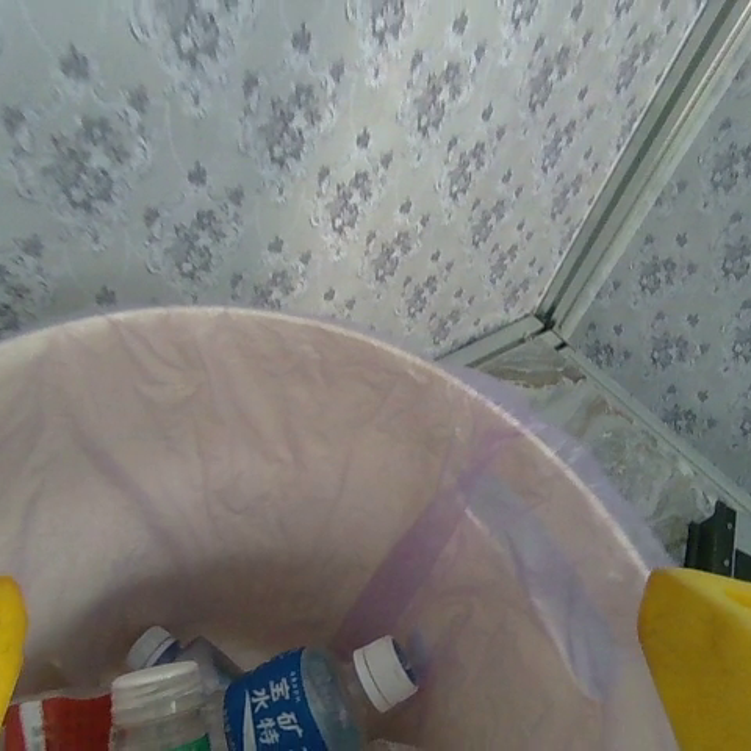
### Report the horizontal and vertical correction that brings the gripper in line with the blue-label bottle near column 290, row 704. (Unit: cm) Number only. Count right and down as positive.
[-1.7, 19.2]

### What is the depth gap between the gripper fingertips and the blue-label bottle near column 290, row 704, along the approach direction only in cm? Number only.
12.4

